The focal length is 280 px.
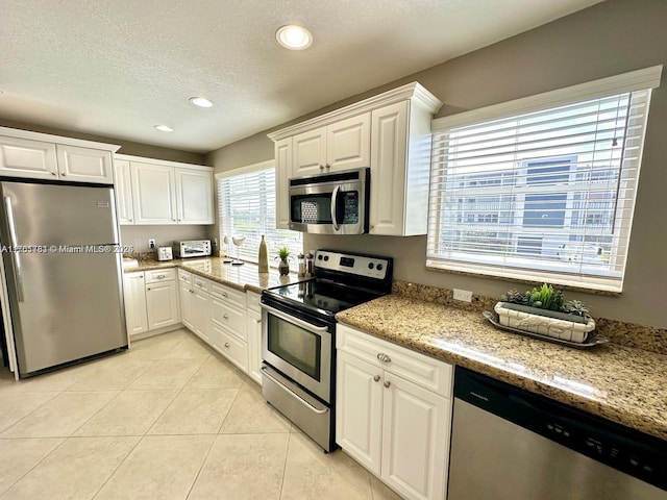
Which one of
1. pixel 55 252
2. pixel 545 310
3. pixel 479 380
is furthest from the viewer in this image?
pixel 55 252

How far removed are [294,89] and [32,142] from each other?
7.59 feet

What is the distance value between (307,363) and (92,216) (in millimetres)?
2501

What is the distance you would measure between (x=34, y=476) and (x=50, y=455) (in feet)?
0.50

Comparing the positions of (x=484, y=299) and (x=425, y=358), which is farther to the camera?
(x=484, y=299)

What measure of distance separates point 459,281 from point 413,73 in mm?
1443

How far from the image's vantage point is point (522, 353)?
117cm

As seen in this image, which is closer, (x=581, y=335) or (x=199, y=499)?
(x=581, y=335)

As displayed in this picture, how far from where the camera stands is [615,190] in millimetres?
1299

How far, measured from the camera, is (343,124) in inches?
74.7

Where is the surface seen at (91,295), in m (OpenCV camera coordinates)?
(-2.37, 0.44, 2.70)

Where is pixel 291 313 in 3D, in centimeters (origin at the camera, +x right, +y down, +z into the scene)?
(-28, 42, 186)

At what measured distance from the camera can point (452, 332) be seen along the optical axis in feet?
4.51

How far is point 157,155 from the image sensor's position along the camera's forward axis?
3.78 meters

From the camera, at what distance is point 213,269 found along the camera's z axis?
3.10 m

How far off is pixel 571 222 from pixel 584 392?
896 millimetres

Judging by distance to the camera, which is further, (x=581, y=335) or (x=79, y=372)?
(x=79, y=372)

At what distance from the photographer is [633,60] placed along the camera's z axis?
1.22 meters

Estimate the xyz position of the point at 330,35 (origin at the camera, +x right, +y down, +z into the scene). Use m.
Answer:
(-0.01, -1.16, 1.50)

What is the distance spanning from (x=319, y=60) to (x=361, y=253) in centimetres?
137

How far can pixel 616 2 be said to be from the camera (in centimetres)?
123

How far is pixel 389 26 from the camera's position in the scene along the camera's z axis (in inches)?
56.2

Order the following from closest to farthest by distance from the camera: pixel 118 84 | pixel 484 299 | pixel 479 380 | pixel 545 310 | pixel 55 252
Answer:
pixel 479 380 < pixel 545 310 < pixel 484 299 < pixel 118 84 < pixel 55 252
